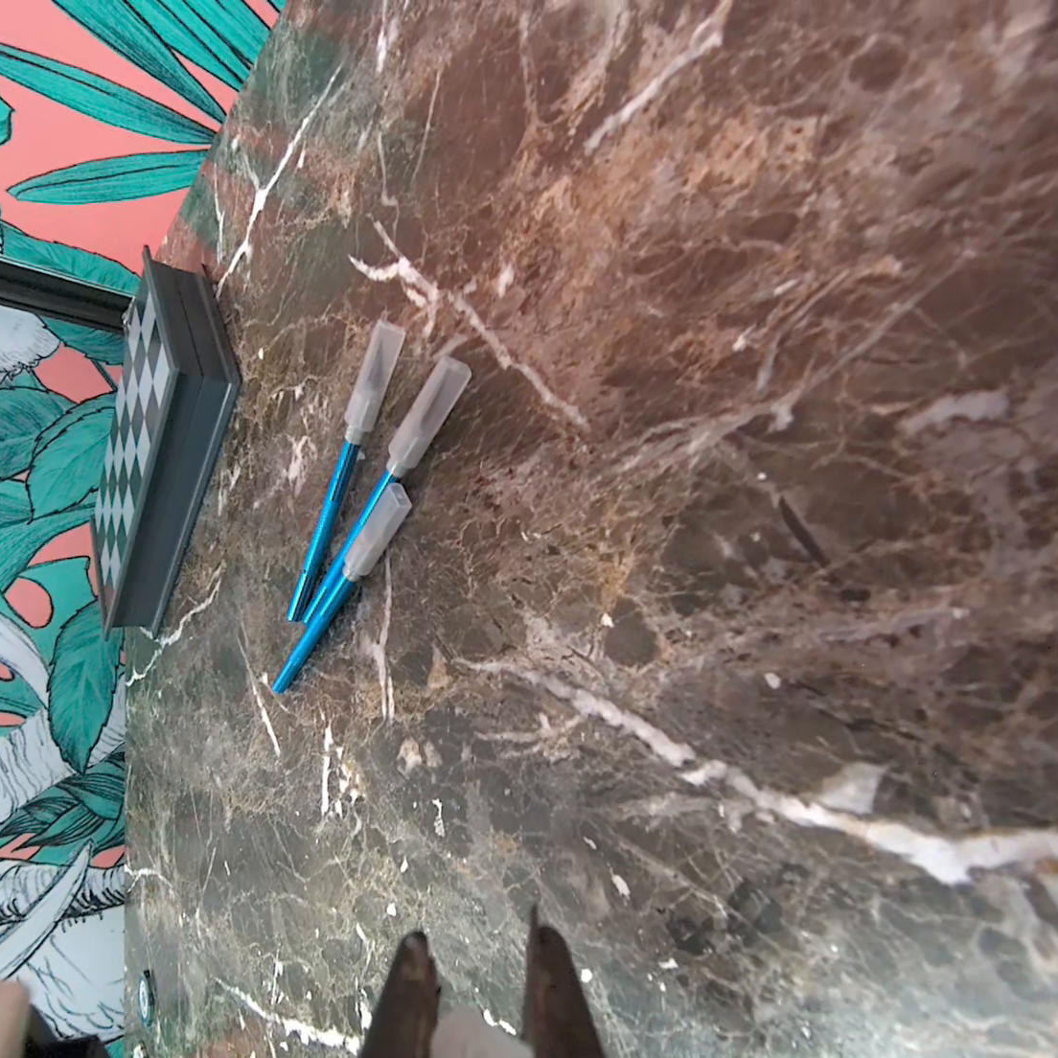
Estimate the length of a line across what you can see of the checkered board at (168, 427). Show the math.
Actual size ≈ 25.1 cm
Edge pixels: (138, 625), (193, 273)
Size in pixels = √((193 - 138)² + (625 - 273)²) = 356 px
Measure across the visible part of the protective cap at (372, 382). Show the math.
Actual size ≈ 4.8 cm
Edge pixels: (352, 443), (392, 324)
Size in pixels = √((392 - 352)² + (443 - 324)²) = 126 px
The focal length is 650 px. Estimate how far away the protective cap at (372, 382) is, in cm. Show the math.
Depth = focal length × actual size / size in pixels = 650 × 4.8 / 126 = 24.8 cm
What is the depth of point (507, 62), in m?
0.211
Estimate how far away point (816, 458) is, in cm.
13.5
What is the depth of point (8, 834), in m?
0.602
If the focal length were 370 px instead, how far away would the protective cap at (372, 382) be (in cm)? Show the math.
Depth = focal length × actual size / size in pixels = 370 × 4.8 / 126 = 14.1 cm
